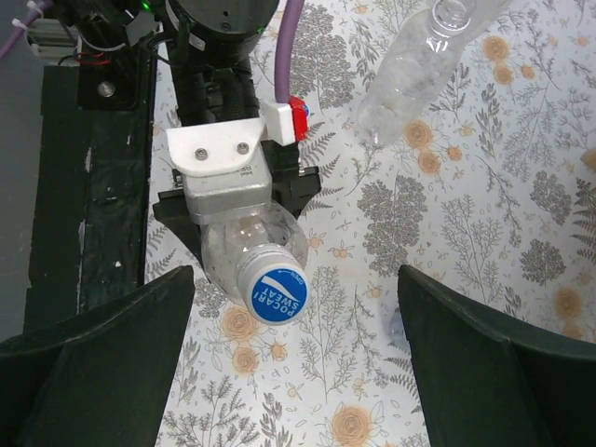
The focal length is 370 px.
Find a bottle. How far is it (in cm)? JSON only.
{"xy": [255, 255], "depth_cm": 17.1}
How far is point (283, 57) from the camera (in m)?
0.157
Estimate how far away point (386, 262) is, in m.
0.446
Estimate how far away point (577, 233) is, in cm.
47.8
